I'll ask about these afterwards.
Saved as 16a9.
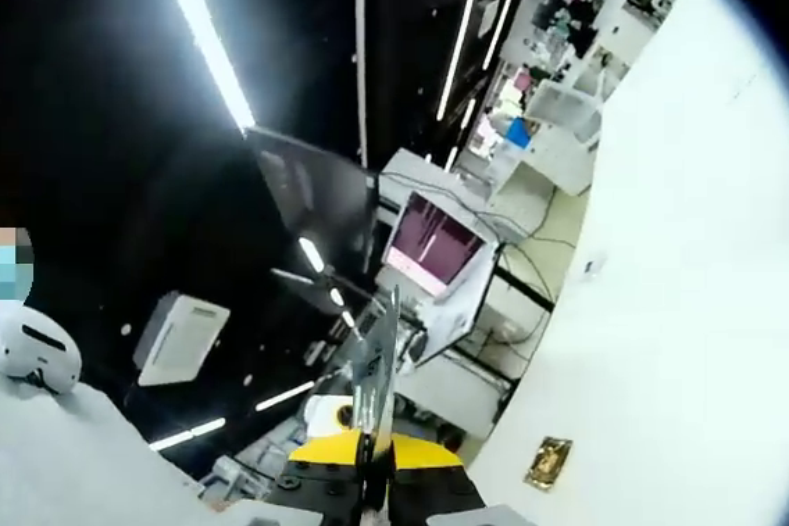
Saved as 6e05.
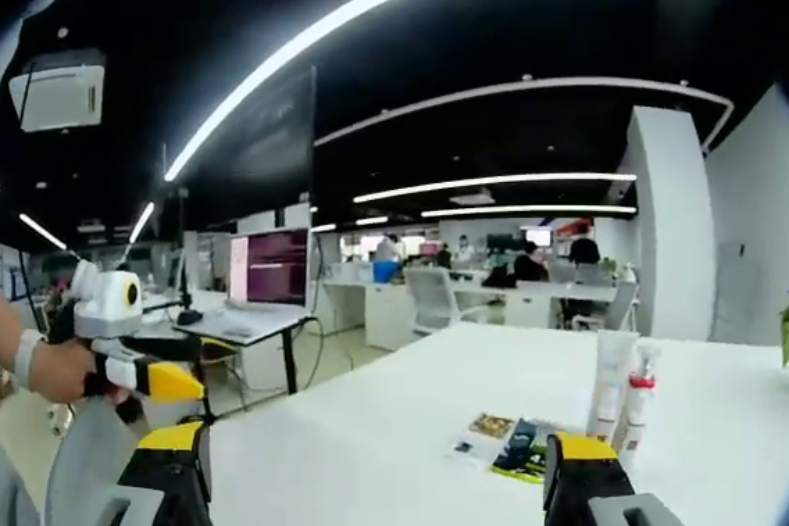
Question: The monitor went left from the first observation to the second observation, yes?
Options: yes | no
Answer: yes

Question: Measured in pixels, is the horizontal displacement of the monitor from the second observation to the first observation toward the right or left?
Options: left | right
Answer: right

